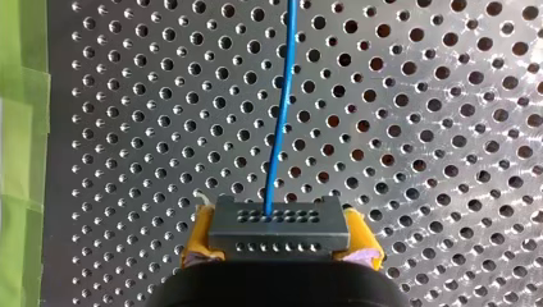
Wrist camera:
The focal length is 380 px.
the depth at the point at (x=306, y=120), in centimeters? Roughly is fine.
It's roughly 27 cm from the lens.

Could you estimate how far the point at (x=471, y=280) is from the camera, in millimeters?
Roughly 269 mm.

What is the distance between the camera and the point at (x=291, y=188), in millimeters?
About 276 mm from the camera.

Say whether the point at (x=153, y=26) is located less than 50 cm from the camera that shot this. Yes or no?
yes

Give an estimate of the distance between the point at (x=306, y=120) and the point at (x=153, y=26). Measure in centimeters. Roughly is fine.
Best guess: 12 cm.

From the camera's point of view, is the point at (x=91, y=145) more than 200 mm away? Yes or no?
yes

